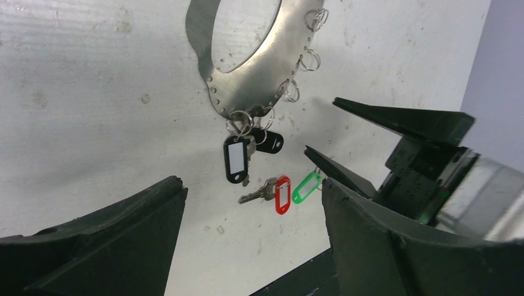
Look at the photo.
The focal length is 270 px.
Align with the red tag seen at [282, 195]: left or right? right
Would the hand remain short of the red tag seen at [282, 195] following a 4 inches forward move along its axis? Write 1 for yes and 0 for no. 0
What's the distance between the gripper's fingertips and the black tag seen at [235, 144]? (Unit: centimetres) about 10.1 centimetres
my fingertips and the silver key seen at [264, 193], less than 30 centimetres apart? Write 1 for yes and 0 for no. 1
